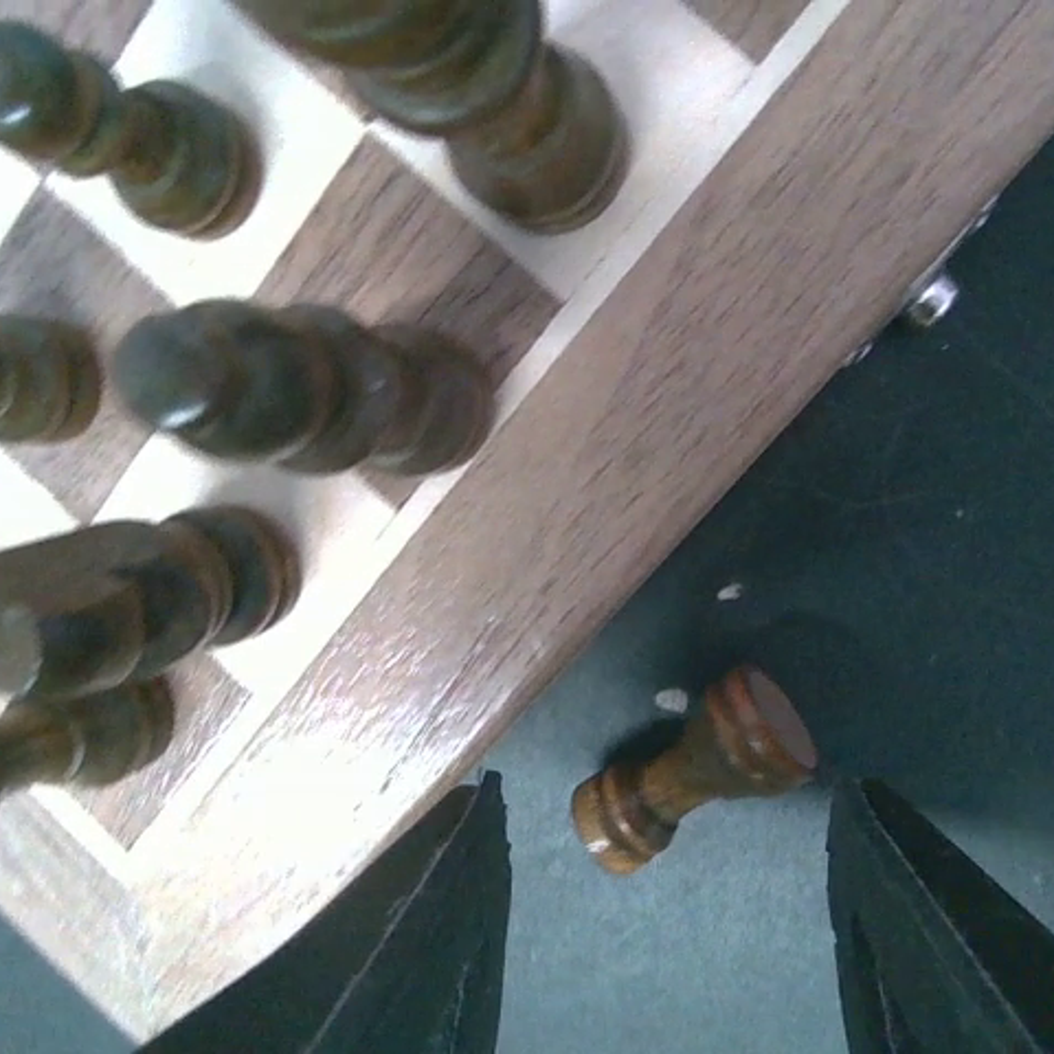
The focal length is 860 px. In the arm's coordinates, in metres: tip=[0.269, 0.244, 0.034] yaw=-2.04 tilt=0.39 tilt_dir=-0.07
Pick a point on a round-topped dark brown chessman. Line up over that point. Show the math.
Round-topped dark brown chessman: pixel (747, 747)
Where the gripper would land: (685, 779)
Error right in the picture ≈ 0.008 m
Error up in the picture ≈ 0.005 m
Picture right, in the arm's axes = (cos(yaw), sin(yaw)) = (cos(-2.04), sin(-2.04)) = (-0.452, -0.892)
Picture up, in the arm's axes = (-sin(yaw), cos(yaw)) = (0.892, -0.452)
Move = error right × picture right + error up × picture up = 0.008 × (-0.452, -0.892) + 0.005 × (0.892, -0.452) = (0.001, -0.009) m
New position = tip + move = (0.269, 0.244) + (0.001, -0.009) = (0.270, 0.235) m
Length of the move = √(0.001² + (-0.009)²) = 0.009 m
Lined up before the move (within 0.02 m)? 0.009 < 0.02, so yes
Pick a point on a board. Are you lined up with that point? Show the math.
Board: pixel (820, 141)
Where the gripper would land: (685, 779)
Error right in the picture ≈ 0.016 m
Error up in the picture ≈ 0.072 m
Picture right, in the arm's axes = (cos(yaw), sin(yaw)) = (cos(-2.04), sin(-2.04)) = (-0.452, -0.892)
Picture up, in the arm's axes = (-sin(yaw), cos(yaw)) = (0.892, -0.452)
Move = error right × picture right + error up × picture up = 0.016 × (-0.452, -0.892) + 0.072 × (0.892, -0.452) = (0.057, -0.047) m
New position = tip + move = (0.269, 0.244) + (0.057, -0.047) = (0.326, 0.197) m
Length of the move = √(0.057² + (-0.047)²) = 0.074 m
Lined up (within 0.02 m)? 0.074 ≥ 0.02, so no
